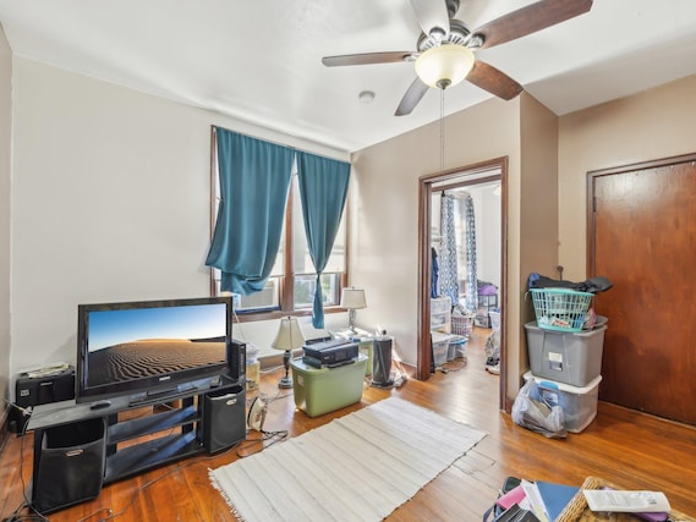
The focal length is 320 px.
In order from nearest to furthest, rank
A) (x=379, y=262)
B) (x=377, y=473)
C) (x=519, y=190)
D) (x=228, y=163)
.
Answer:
1. (x=377, y=473)
2. (x=519, y=190)
3. (x=228, y=163)
4. (x=379, y=262)

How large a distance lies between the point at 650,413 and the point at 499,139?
263 centimetres

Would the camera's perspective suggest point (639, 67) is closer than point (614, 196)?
Yes

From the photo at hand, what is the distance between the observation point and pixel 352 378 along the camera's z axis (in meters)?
2.90

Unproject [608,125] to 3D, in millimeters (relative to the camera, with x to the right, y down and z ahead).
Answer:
(2332, -1213, 2784)

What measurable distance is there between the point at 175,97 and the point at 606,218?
13.3 ft

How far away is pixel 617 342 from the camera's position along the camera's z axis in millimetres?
2775

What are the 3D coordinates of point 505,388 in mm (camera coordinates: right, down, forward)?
(1362, 1093, 2723)

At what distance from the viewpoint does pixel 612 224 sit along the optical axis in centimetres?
279

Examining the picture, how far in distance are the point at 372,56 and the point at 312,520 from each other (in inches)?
97.0

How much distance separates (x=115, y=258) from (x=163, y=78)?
1.54m

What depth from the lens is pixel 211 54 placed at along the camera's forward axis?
2.37 m

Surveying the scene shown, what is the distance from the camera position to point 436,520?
1.62 metres

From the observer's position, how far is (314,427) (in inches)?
100

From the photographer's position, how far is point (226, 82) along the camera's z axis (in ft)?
9.02

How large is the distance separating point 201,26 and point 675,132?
11.7 ft

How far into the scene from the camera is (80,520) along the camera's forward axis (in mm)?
1673

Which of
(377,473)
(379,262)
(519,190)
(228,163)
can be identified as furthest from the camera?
(379,262)

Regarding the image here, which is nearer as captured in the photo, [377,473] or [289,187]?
[377,473]

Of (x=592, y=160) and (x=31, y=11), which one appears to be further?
(x=592, y=160)

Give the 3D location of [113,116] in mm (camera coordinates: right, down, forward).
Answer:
(-1960, -1211, 2822)

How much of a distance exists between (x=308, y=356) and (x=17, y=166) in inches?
102

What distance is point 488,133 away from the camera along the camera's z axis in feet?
9.33
